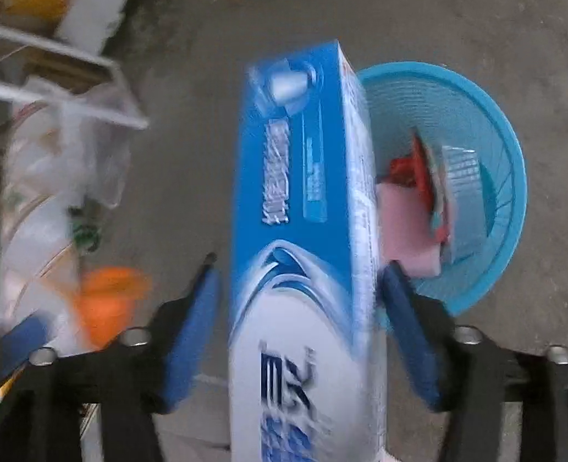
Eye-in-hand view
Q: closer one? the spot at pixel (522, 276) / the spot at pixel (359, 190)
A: the spot at pixel (359, 190)
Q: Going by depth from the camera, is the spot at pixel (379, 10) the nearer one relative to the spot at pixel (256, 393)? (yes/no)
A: no
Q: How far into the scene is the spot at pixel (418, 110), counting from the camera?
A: 28.9 cm
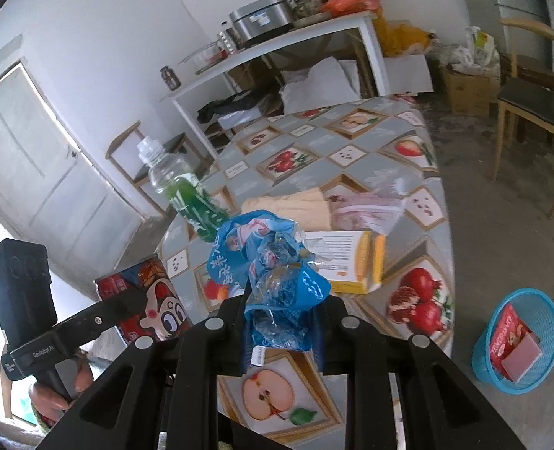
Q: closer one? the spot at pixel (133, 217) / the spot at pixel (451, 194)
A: the spot at pixel (451, 194)
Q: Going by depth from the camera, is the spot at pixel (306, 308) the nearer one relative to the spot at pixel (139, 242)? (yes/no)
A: yes
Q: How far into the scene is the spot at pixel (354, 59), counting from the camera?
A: 120.9 cm
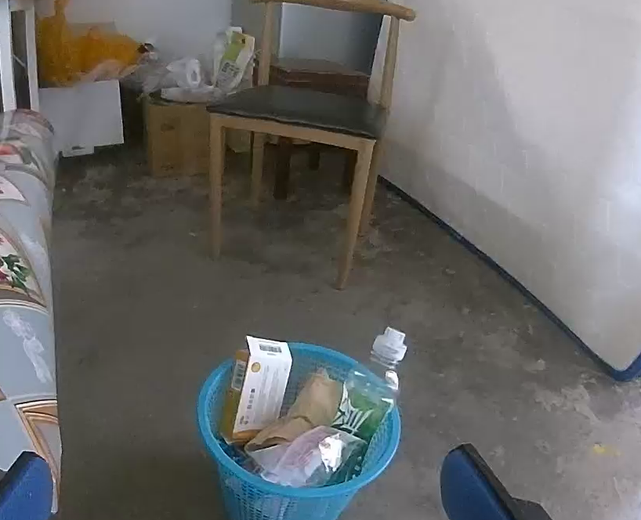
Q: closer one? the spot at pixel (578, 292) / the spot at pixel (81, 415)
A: the spot at pixel (81, 415)
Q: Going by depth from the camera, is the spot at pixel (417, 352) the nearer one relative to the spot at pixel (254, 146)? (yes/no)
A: yes
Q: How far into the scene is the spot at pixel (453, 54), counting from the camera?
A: 150.0 cm
